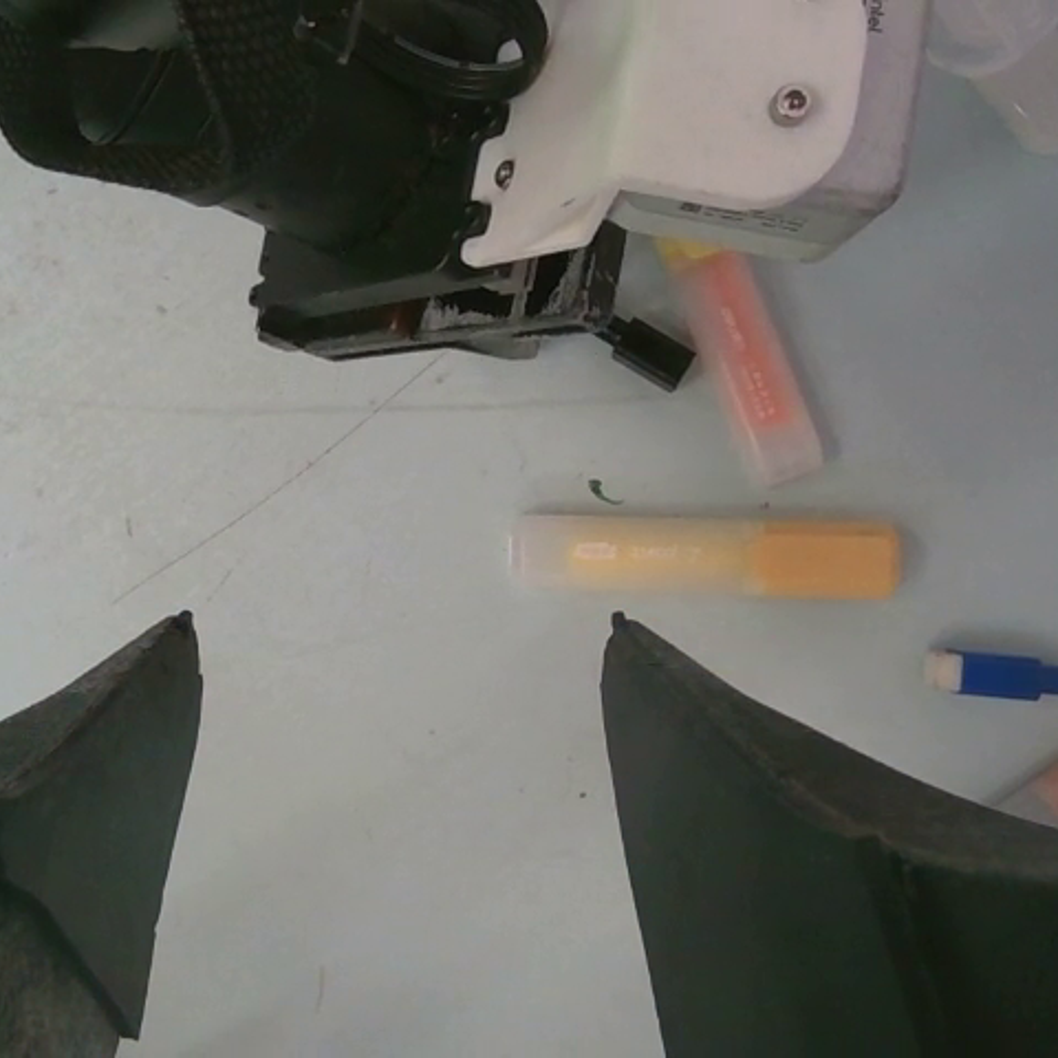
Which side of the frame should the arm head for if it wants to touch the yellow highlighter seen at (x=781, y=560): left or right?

right

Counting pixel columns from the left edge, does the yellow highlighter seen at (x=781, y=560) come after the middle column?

yes

